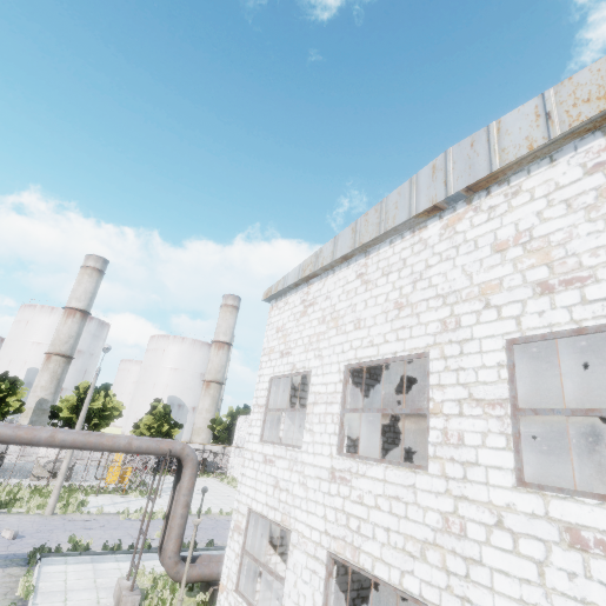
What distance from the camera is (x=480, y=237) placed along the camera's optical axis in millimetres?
6905

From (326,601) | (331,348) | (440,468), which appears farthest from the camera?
(331,348)

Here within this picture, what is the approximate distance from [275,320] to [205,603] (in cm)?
1047

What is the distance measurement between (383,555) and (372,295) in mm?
5352

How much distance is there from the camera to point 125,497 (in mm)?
32971

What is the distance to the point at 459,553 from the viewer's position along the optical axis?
5.78m

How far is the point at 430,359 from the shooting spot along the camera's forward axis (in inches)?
286

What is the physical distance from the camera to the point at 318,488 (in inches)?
367

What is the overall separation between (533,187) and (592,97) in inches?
59.4

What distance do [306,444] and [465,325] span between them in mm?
5655

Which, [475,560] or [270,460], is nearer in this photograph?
[475,560]

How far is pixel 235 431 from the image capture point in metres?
55.4

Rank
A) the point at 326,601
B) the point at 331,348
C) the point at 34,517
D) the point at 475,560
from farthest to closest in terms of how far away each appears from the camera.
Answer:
the point at 34,517
the point at 331,348
the point at 326,601
the point at 475,560

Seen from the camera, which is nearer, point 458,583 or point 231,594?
point 458,583

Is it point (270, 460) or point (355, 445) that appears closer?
point (270, 460)

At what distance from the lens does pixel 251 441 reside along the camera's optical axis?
13.4m

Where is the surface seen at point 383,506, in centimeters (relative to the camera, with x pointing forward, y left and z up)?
(737, -156, -387)

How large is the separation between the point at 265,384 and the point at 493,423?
9.02 meters

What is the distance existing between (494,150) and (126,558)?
22536 millimetres

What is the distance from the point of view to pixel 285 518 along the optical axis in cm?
1023

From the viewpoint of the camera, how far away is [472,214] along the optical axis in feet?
23.7

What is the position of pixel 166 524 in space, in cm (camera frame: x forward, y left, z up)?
(1565, 523, -855)

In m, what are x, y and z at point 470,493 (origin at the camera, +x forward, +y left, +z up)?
(5.86, -2.61, -2.94)
